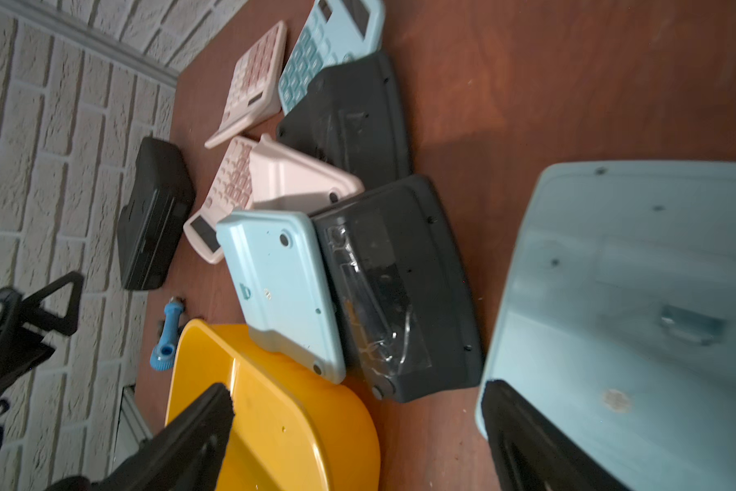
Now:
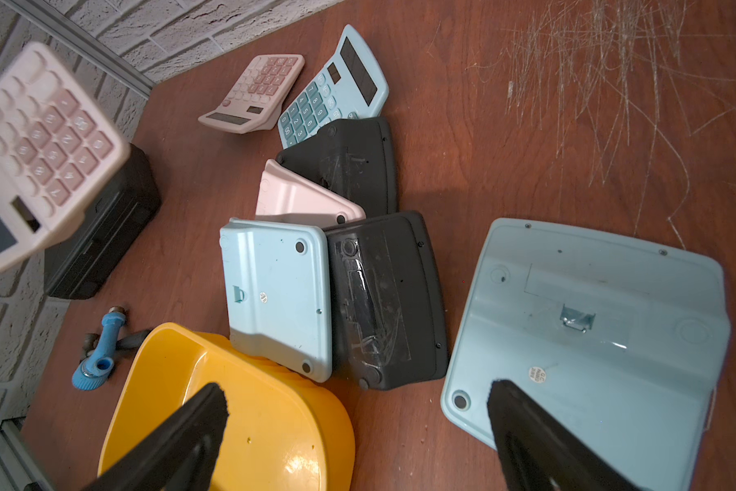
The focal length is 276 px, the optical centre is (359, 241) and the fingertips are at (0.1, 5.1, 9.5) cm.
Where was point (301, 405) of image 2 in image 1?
[299, 414]
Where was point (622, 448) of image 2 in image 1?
out of view
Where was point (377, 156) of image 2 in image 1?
[379, 105]
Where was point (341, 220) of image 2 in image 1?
[334, 198]
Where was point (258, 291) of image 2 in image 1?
[261, 287]
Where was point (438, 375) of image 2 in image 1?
[470, 382]
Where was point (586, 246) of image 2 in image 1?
[712, 194]
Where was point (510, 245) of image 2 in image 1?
[569, 207]
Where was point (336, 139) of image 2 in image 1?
[325, 94]
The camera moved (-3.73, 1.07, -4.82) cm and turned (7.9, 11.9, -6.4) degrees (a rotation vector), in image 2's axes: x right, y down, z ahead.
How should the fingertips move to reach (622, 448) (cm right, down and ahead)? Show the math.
In image 1: out of view, so can't triangulate
Depth ≈ 14.8 cm
Right of the camera ≈ 14.1 cm
Down from the camera ≈ 10.4 cm
Offset = (right, down, depth) - fingertips = (14.1, 10.4, 14.8) - (0.1, 5.1, 9.5) = (14.0, 5.3, 5.3) cm
Is that point where the fingertips would close? no
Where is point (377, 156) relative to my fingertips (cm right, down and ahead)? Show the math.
In image 1: (379, 105)
Lens distortion: small
With the camera's turn undone = (379, 105) rotated by (-7.9, -11.9, 6.4) degrees = (334, 149)
Parallax in x = 334 - 377 = -43 px
Pixels from centre = 334 - 359 = -25 px
Depth = (focal length * move right - pixels from centre * move ahead) / parallax = (276 * (-3.73) - (-25) * (-4.82)) / (-43) = (-1029.48 - 120.5) / (-43) = -1149.98 / (-43) = 26.7 cm
Right of the camera ≈ 1.8 cm
Down from the camera ≈ -7.7 cm
Offset = (right, down, depth) - fingertips = (1.8, -7.7, 26.7) - (0.1, 5.1, 9.5) = (1.7, -12.8, 17.2) cm
Is that point where the fingertips would close? no
